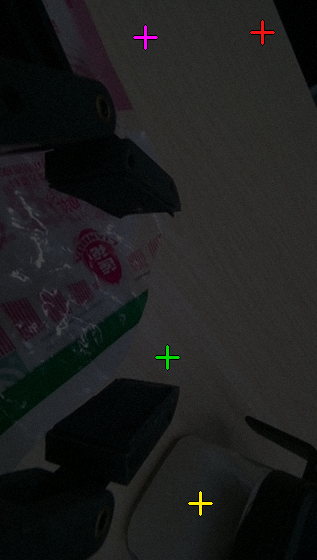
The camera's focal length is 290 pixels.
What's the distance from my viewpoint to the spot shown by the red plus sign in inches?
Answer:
The z-distance from the camera to the spot shown by the red plus sign is 13.3 in.
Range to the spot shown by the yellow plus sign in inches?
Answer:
The range from the camera to the spot shown by the yellow plus sign is 5.7 in.
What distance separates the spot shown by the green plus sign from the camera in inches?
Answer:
The spot shown by the green plus sign sits 7.6 in from the camera.
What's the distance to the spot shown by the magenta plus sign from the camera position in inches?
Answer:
In this image, the depth of the spot shown by the magenta plus sign is roughly 8.7 in.
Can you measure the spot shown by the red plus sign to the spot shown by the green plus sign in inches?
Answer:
The actual distance between the spot shown by the red plus sign and the spot shown by the green plus sign is close to 15.4 in.
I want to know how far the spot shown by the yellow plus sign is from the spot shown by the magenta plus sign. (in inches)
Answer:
A straight line from the spot shown by the yellow plus sign to the spot shown by the magenta plus sign would be 12.3 in long.
